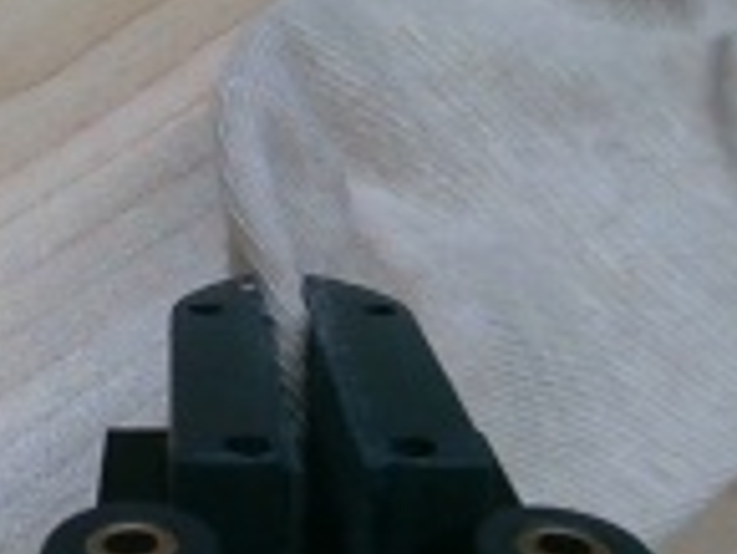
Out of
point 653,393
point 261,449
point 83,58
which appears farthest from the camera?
point 83,58

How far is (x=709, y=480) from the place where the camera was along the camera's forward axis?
0.408ft

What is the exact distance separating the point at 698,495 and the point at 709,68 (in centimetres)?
7.6

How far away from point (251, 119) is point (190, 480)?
0.220 feet

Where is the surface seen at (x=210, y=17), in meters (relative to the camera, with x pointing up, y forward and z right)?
(0.043, 0.181, -0.026)

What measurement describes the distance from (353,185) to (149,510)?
0.076 m

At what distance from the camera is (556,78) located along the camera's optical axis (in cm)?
16.2

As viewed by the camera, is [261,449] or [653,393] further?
[653,393]

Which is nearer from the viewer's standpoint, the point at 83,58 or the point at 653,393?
the point at 653,393

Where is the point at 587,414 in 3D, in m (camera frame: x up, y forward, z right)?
(-0.015, 0.125, 0.023)

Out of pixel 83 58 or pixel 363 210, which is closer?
pixel 363 210

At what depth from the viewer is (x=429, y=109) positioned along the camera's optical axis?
150mm

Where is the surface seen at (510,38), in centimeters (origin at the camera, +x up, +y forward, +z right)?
(3.4, 16.3, 1.9)

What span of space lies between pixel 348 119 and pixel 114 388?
0.152ft

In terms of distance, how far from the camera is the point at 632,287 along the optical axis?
14.1 cm

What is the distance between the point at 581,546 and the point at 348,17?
9.5cm

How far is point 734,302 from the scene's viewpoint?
0.474ft

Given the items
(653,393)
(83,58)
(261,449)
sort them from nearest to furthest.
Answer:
1. (261,449)
2. (653,393)
3. (83,58)

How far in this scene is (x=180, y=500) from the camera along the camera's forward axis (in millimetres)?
78

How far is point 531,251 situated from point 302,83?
0.120 feet

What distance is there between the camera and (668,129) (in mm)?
166

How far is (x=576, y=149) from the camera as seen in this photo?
6.20 inches

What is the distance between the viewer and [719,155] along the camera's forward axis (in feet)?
0.538
